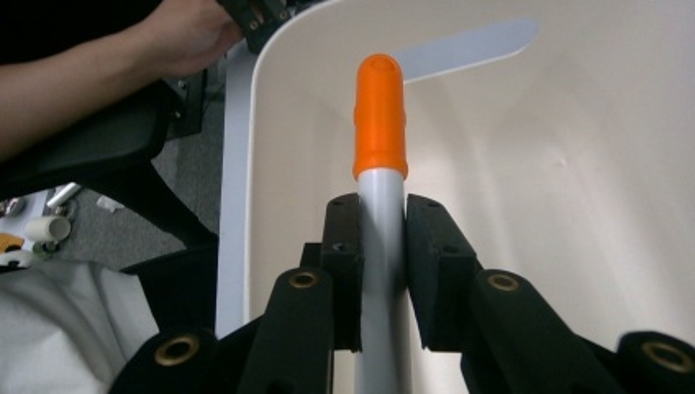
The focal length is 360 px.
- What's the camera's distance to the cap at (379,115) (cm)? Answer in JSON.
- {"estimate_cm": 11.5}
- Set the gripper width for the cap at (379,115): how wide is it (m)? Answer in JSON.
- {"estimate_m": 0.017}
